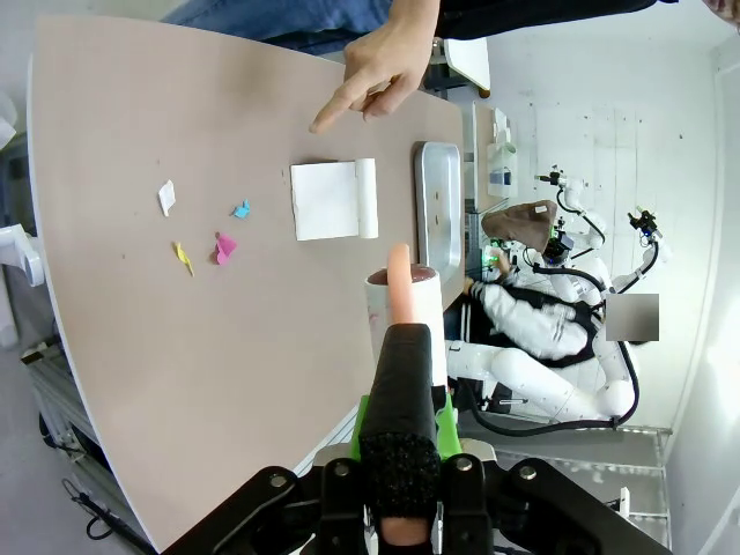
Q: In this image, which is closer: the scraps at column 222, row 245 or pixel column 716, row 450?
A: The scraps at column 222, row 245 is the nearer one.
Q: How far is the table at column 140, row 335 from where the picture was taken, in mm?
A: 356 millimeters, roughly.
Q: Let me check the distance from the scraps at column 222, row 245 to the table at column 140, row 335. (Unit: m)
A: Close to 0.137 meters.
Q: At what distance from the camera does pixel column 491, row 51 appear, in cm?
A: That's 330.4 centimeters.
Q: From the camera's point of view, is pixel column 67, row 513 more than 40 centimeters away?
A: yes
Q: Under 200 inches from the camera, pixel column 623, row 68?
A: yes
